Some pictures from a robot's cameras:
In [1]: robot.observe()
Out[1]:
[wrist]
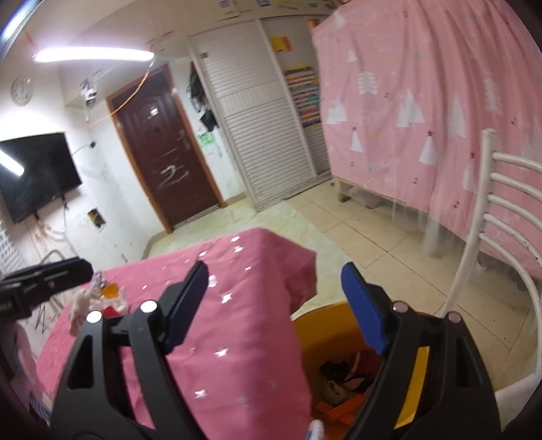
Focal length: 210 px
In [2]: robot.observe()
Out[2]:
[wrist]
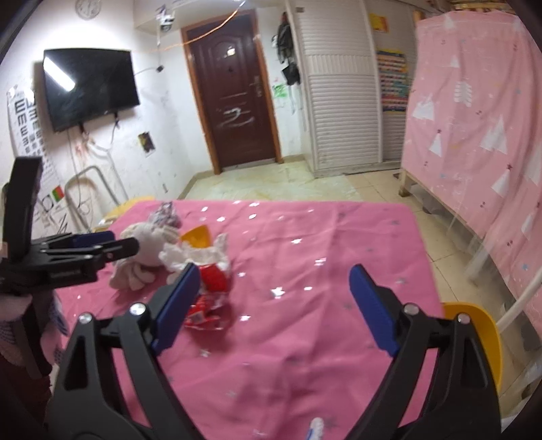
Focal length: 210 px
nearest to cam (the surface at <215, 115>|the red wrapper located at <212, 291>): red wrapper located at <212, 291>
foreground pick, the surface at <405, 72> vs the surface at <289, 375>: surface at <289, 375>
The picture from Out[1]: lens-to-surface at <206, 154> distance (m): 2.36
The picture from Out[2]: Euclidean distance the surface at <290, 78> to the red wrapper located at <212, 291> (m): 1.89
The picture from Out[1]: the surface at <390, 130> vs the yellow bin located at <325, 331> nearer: yellow bin located at <325, 331>
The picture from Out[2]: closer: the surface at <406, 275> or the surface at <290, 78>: surface at <406, 275>
